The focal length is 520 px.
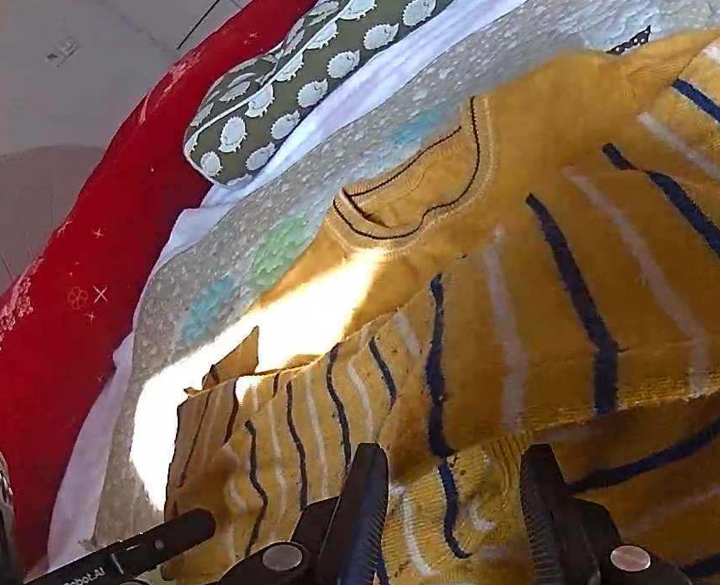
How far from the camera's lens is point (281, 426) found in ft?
0.889

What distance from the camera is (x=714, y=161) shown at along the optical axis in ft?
0.458

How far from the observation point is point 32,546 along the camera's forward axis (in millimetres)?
662

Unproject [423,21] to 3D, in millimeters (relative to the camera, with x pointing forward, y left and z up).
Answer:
(511, -58, 294)

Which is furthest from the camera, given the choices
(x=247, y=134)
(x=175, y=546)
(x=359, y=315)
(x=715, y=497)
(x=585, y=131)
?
(x=247, y=134)

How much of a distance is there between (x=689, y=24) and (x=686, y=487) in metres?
0.219

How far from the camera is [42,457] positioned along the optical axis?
67.6 cm

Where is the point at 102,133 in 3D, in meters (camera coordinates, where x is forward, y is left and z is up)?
(1.820, 1.032, 0.620)

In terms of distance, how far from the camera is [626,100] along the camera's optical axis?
0.195m

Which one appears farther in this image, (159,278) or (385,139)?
(159,278)

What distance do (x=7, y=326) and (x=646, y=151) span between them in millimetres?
825

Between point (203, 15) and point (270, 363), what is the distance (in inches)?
87.09

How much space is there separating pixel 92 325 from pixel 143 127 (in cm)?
33.8

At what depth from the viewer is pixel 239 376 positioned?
358 millimetres

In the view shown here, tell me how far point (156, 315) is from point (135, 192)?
9.45 inches

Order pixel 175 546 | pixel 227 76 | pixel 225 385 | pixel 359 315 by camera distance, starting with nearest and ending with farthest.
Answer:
1. pixel 175 546
2. pixel 359 315
3. pixel 225 385
4. pixel 227 76

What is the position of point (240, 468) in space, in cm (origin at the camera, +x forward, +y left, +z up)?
(28.2, 7.1, -9.9)

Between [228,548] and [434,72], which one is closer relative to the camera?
[228,548]

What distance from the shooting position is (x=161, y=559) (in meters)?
0.228

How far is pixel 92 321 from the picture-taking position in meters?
0.708

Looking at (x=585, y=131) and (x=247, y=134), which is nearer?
(x=585, y=131)

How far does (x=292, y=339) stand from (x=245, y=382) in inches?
1.64

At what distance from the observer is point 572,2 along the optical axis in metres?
0.312
